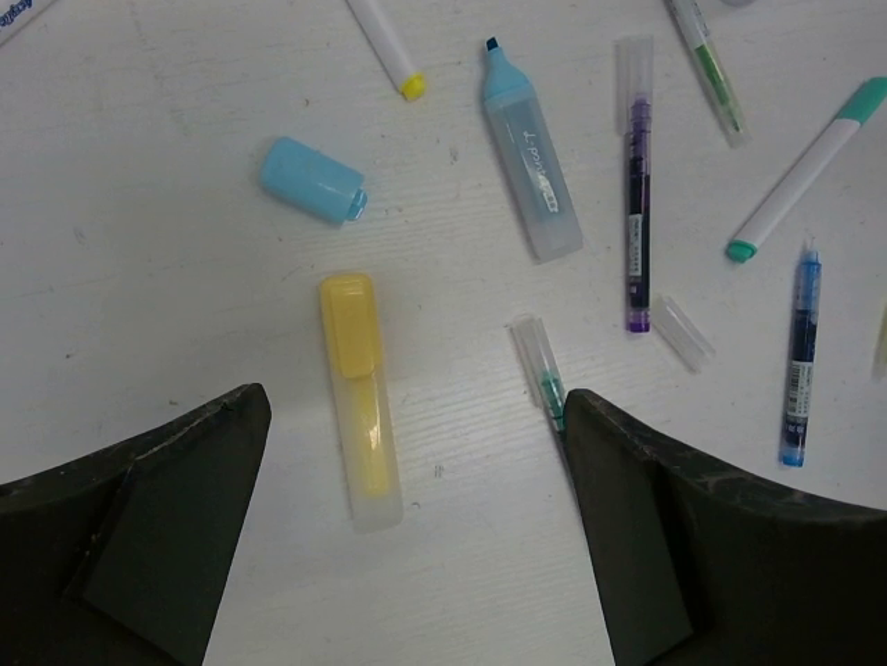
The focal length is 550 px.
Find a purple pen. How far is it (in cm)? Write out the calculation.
Pixel: (635, 49)
Opposite edges: (636, 38), (636, 332)
Span in pixels = 332 - 38 = 294 px
Actual span ≈ 14.3 cm
Distance = focal length × actual span / span in pixels = 550 × 14.3 / 294 = 26.8 cm
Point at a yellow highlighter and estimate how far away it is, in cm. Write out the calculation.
Pixel: (347, 294)
Opposite edges: (343, 273), (381, 527)
Span in pixels = √((381 - 343)² + (527 - 273)²) = 257 px
Actual span ≈ 12.2 cm
Distance = focal length × actual span / span in pixels = 550 × 12.2 / 257 = 26.1 cm
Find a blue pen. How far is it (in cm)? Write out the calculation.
Pixel: (805, 319)
Opposite edges: (792, 465), (811, 247)
Span in pixels = √((811 - 792)² + (465 - 247)²) = 219 px
Actual span ≈ 11.9 cm
Distance = focal length × actual span / span in pixels = 550 × 11.9 / 219 = 29.9 cm
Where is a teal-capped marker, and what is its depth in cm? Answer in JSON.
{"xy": [861, 107], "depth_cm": 28.0}
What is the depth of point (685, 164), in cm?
27.3
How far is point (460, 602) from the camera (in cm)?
27.5
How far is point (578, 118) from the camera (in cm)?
26.1
